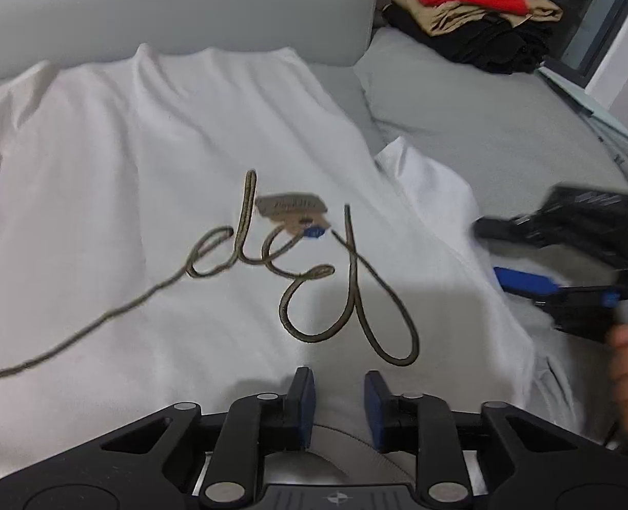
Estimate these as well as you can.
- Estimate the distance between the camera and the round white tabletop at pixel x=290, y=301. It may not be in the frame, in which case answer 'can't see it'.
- can't see it
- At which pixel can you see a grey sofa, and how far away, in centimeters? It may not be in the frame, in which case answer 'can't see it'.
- x=465, y=134, 35.9 cm
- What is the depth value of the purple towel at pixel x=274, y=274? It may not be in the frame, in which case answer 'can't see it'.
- can't see it
